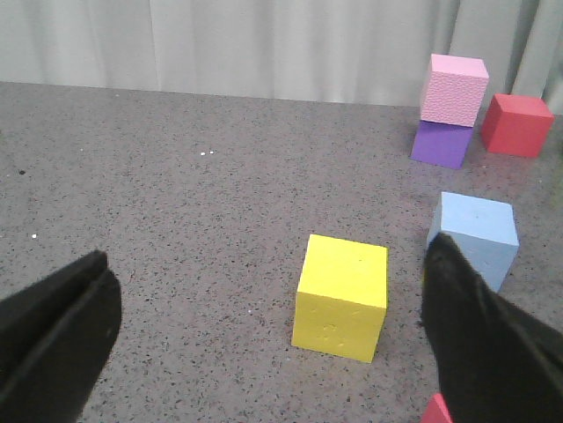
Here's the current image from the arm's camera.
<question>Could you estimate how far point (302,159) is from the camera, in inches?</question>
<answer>around 21.6 inches</answer>
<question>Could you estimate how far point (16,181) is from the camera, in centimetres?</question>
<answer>around 48.4 centimetres</answer>
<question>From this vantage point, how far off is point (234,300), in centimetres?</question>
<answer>around 36.0 centimetres</answer>
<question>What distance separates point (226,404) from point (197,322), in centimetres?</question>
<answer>around 7.1 centimetres</answer>
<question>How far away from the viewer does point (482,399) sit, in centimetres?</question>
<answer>around 7.9 centimetres</answer>
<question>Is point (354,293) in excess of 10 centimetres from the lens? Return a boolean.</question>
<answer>true</answer>
